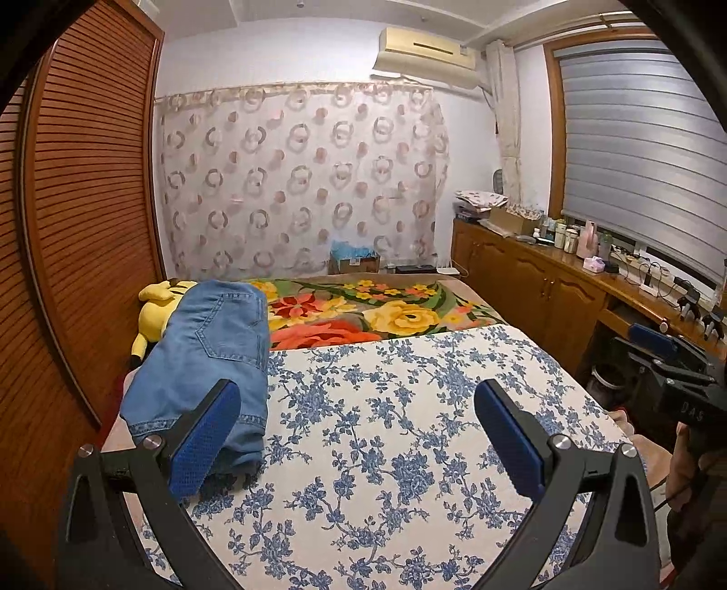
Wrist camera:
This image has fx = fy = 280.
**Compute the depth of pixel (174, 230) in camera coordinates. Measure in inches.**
About 68.1in.

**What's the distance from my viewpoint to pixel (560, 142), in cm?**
131.7cm.

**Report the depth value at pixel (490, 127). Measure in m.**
1.829m from the camera.

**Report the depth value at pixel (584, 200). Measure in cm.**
129.3cm from the camera.

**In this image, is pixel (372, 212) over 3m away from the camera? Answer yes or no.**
No.

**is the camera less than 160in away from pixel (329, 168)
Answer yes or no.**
Yes.

